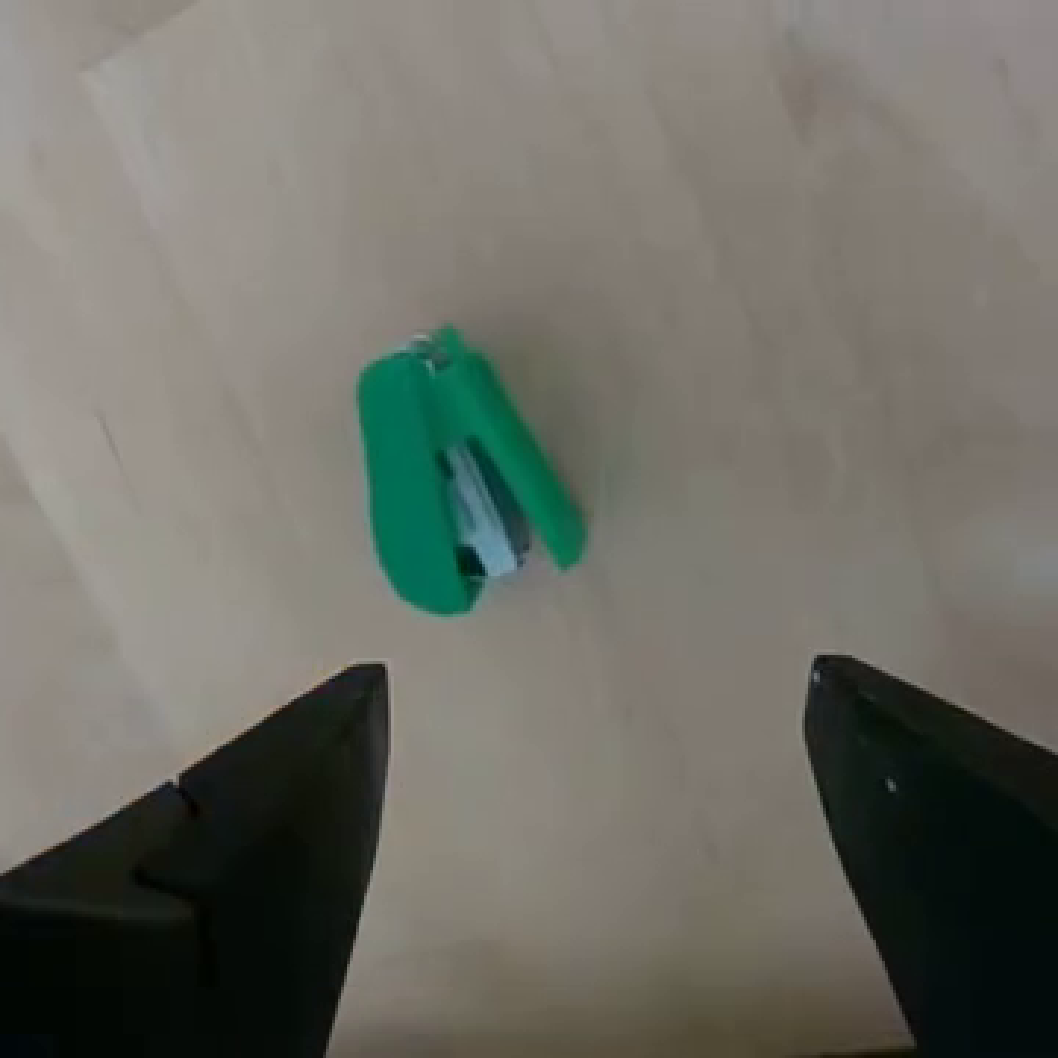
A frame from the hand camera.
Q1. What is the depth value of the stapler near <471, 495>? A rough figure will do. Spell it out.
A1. fourteen centimetres

